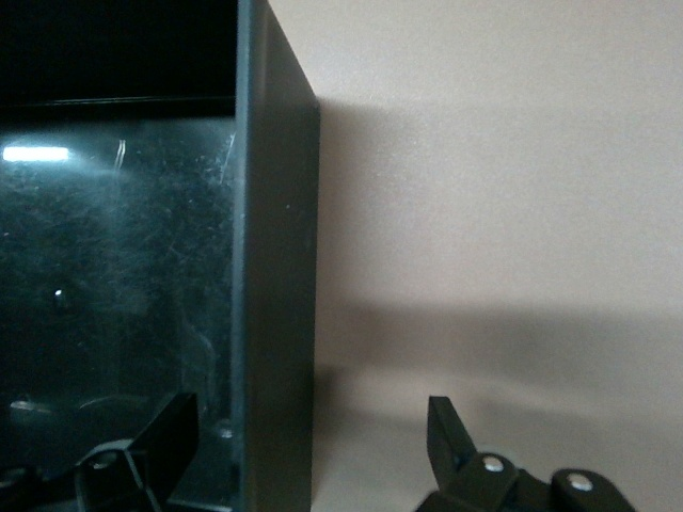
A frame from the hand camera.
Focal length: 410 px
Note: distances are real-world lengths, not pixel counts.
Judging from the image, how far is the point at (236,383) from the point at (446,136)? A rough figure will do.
Approximately 0.14 m

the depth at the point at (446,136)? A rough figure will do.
Approximately 0.19 m

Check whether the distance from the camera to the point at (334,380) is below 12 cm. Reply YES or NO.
NO

